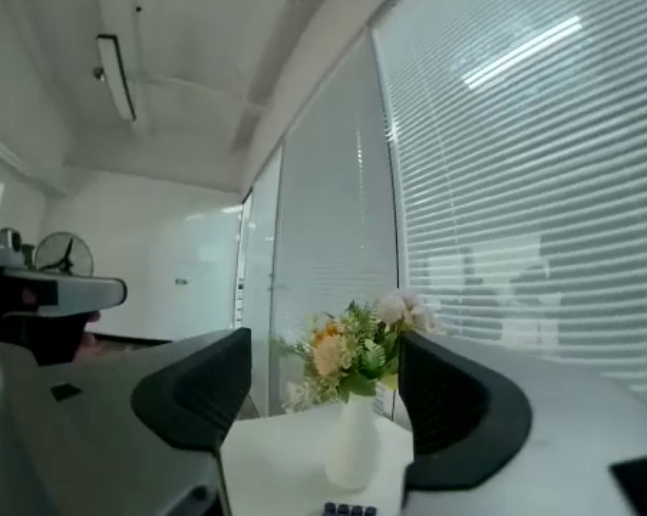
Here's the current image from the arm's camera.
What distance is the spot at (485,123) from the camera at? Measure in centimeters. 32.7
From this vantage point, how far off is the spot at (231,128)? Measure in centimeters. 229.8
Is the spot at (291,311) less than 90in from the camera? Yes
